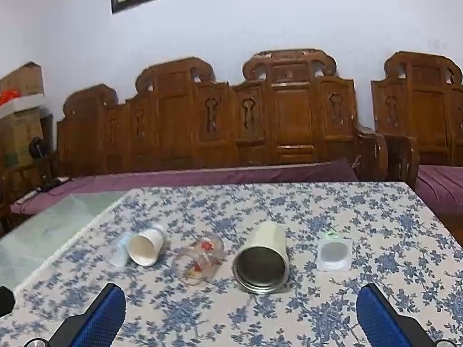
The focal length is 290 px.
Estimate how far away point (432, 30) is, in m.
1.157
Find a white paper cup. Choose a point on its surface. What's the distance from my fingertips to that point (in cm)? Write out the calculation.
Where the fingertips would meet: pixel (243, 286), depth ≈ 12.9 cm
White paper cup: pixel (145, 245), depth ≈ 56.3 cm
Ahead = object depth - fingertip depth = 56.3 - 12.9 = 43.4 cm
Right of the fingertips ≈ -19.7 cm
Down from the fingertips ≈ 4.2 cm
Straight-line distance = √(ahead² + right² + down²) = √(43.4² + (-19.7)² + 4.2²) = 47.8 cm
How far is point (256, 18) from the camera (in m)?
1.384
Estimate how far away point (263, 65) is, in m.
1.463
